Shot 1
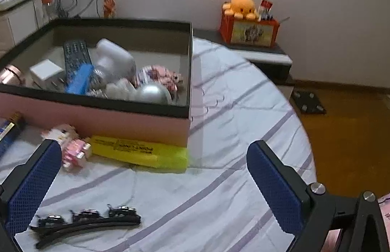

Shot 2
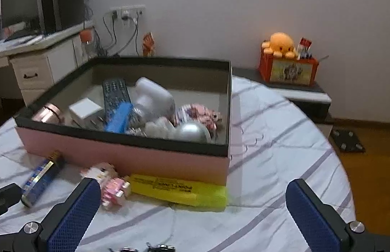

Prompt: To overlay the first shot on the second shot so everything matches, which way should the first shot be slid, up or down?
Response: down

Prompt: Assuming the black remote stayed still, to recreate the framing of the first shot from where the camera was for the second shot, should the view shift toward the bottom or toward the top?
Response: toward the bottom

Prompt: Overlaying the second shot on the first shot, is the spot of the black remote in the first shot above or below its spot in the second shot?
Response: above

